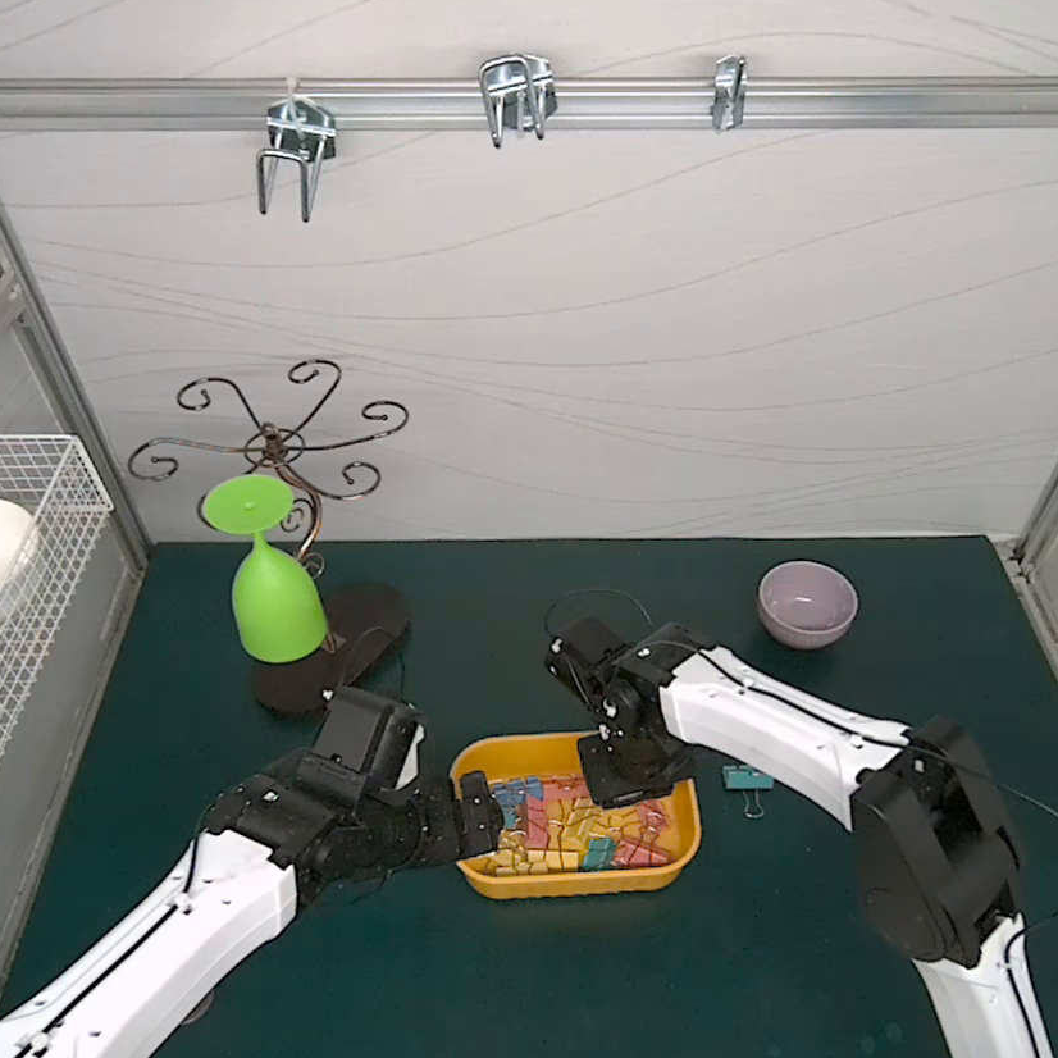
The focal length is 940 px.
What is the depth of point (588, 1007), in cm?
86.3
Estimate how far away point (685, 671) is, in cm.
69.6
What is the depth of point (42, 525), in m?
0.716
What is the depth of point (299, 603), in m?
0.875
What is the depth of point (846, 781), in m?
0.575
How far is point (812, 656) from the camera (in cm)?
112.4
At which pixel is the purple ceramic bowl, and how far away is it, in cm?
(806, 603), 114.7 cm
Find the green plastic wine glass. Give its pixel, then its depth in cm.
(281, 615), 87.0 cm
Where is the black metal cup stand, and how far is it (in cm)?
(364, 623), 113.9 cm
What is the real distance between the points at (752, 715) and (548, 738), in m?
0.352
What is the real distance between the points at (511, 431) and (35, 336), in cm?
51.9
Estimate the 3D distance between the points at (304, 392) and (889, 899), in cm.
70.4
